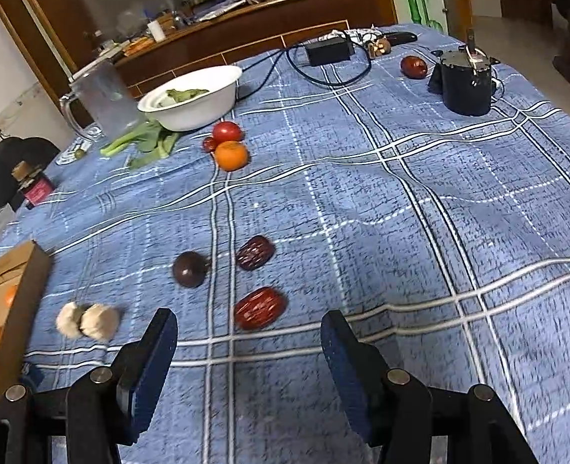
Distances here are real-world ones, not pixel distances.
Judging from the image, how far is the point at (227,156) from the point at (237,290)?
14.2 centimetres
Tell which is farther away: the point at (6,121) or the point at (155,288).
The point at (6,121)
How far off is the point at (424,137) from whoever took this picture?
25.1 centimetres
